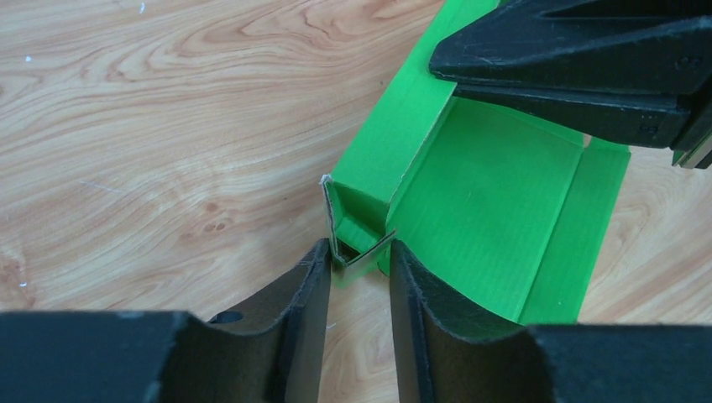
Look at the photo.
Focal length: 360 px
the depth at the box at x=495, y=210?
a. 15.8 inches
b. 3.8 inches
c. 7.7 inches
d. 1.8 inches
c. 7.7 inches
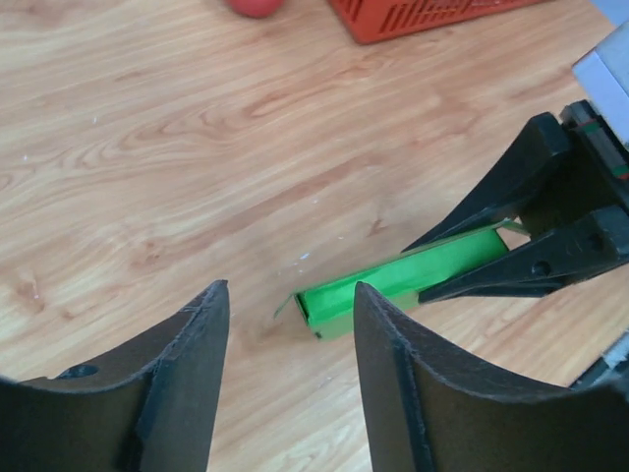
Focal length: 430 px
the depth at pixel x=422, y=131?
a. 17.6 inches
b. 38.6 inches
a. 17.6 inches
